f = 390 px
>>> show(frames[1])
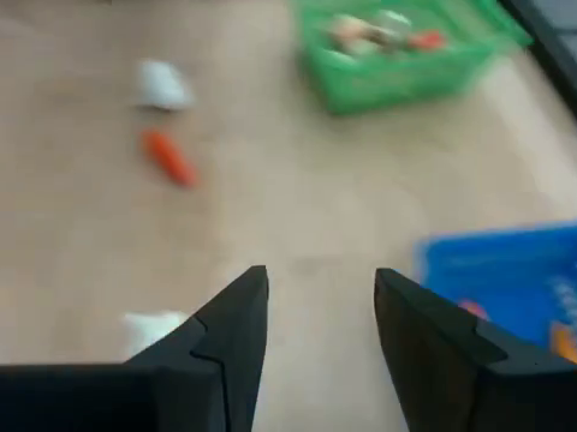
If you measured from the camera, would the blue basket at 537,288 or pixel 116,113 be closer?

The blue basket at 537,288.

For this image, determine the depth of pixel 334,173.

0.281 meters.

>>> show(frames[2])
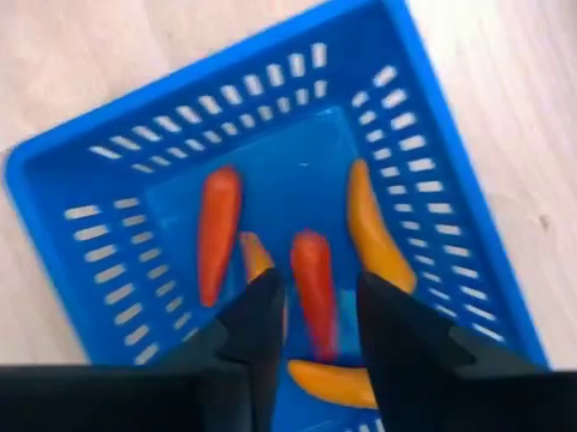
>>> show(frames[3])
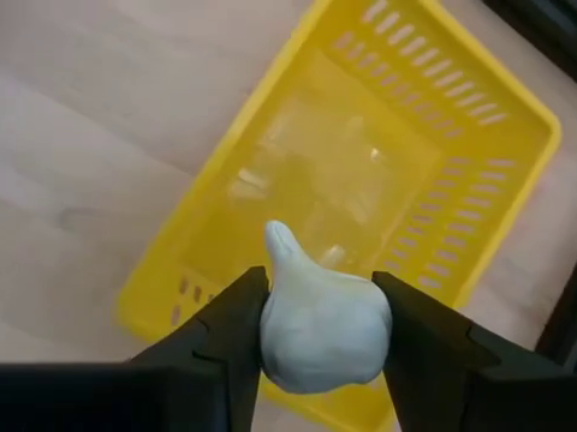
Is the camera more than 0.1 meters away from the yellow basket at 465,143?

Yes.

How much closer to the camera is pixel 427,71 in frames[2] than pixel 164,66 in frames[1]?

0.188 meters.

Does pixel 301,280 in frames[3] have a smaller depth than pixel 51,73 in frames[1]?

Yes.

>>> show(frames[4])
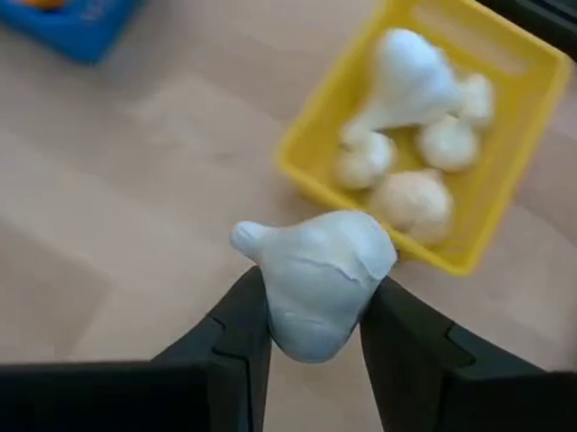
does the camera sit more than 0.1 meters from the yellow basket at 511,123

Yes.

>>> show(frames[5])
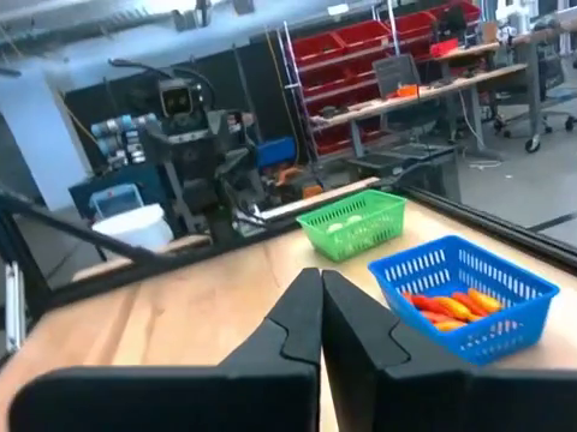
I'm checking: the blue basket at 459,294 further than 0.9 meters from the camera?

No.

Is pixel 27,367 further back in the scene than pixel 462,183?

No.

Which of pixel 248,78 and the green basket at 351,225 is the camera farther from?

Pixel 248,78.

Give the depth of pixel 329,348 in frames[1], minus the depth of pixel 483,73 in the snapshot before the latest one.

-0.034 meters.

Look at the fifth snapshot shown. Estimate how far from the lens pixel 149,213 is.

2.418 meters.

